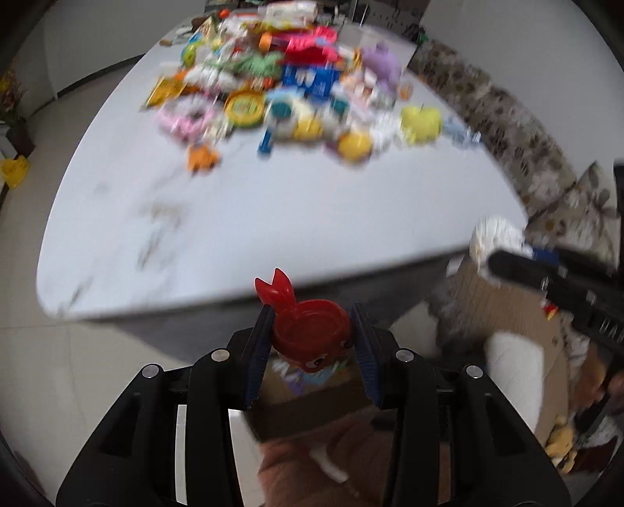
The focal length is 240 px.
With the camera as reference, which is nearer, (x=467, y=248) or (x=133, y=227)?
(x=133, y=227)

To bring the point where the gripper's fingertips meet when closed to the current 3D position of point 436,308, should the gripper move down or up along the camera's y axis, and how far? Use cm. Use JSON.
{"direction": "down", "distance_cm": 21.9}

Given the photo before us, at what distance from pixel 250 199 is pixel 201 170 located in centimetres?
6.9

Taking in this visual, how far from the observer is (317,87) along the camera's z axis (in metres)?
0.263

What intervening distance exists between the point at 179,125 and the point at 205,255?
0.165 meters

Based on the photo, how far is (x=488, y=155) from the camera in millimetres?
420

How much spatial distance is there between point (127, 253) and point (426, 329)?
3.781 feet

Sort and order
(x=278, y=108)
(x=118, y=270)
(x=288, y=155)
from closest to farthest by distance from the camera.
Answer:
1. (x=118, y=270)
2. (x=278, y=108)
3. (x=288, y=155)

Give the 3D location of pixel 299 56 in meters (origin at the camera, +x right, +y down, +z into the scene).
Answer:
(-0.020, -0.269, 0.246)

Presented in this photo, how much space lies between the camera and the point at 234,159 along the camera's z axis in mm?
240

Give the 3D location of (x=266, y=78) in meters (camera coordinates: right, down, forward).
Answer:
(-0.071, -0.263, 0.286)

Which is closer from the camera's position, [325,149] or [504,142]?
[325,149]

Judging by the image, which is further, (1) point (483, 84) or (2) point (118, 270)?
(1) point (483, 84)

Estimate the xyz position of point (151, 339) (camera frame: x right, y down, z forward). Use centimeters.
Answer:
(-26.5, 14.0, 30.9)

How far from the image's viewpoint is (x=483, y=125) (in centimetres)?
110.5

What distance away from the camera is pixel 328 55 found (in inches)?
10.43

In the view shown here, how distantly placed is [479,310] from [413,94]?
0.778 meters

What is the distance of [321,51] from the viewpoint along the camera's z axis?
0.849 feet

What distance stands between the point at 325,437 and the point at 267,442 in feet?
1.212

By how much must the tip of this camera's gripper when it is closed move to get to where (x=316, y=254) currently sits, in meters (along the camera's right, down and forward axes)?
(0.002, -0.034, 0.080)

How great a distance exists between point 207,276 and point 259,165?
0.433 ft

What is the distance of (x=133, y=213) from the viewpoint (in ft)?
0.615

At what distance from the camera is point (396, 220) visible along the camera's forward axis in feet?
0.817

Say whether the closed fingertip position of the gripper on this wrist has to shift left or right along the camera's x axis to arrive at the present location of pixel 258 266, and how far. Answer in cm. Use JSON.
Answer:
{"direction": "left", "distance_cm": 4.6}

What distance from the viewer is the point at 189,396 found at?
54 mm

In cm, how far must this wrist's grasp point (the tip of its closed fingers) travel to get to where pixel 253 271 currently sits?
8.2

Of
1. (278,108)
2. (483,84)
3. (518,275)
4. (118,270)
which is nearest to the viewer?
(518,275)
